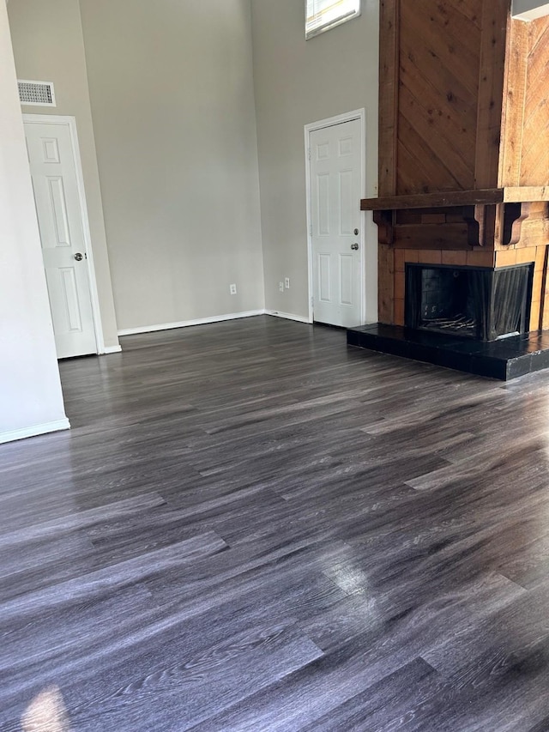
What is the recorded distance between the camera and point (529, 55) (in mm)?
3906

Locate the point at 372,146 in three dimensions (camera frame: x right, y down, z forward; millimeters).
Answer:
(912, -2039, 5090)

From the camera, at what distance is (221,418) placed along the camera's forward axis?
11.5ft

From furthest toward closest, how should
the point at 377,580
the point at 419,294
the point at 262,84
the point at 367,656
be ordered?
the point at 262,84 → the point at 419,294 → the point at 377,580 → the point at 367,656

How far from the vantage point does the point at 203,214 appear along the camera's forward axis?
260 inches

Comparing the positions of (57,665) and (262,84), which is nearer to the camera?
(57,665)

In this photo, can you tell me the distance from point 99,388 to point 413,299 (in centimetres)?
285

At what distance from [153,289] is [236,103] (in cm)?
247

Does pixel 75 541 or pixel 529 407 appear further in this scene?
pixel 529 407

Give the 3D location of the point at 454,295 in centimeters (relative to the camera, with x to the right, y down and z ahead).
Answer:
(168, -66, 513)

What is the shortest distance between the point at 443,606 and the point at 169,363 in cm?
365

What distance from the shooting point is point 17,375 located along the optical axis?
332cm

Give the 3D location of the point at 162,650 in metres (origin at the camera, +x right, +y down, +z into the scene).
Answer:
(-0.33, 0.85, 1.64)

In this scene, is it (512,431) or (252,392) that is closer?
(512,431)

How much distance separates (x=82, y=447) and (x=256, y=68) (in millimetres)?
5317

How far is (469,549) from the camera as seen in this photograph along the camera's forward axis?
6.68 ft

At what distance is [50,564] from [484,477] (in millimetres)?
1910

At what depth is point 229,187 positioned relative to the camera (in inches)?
265

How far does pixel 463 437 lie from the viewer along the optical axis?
301 cm

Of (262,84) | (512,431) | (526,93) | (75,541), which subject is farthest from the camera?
(262,84)

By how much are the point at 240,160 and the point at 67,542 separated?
5.59 meters

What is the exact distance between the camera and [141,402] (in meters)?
3.93

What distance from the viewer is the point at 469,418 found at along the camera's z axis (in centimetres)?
326
